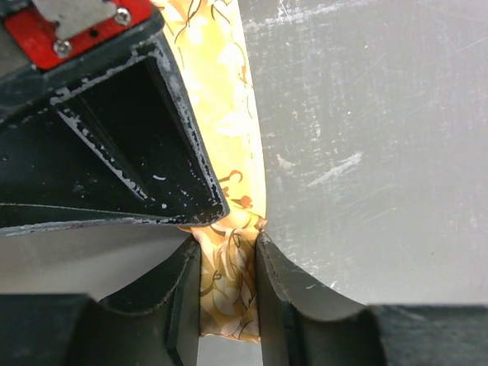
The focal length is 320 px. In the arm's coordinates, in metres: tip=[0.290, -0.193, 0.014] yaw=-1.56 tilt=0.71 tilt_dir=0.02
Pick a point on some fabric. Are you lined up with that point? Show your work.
Fabric: pixel (203, 31)
Spot straight below the gripper: (229, 240)
Error right in the image ≈ -0.010 m
Error up in the image ≈ 0.089 m
Image right, in the arm's axes = (cos(yaw), sin(yaw)) = (cos(-1.56), sin(-1.56)) = (0.011, -1.000)
Image up, in the arm's axes = (-sin(yaw), cos(yaw)) = (1.000, 0.011)
Move = error right × image right + error up × image up = -0.010 × (0.011, -1.000) + 0.089 × (1.000, 0.011) = (0.089, 0.011) m
New position = tip + move = (0.290, -0.193) + (0.089, 0.011) = (0.379, -0.182) m
Length of the move = √(0.089² + 0.011²) = 0.090 m
Lined up (within 0.02 m)? 0.090 ≥ 0.02, so no
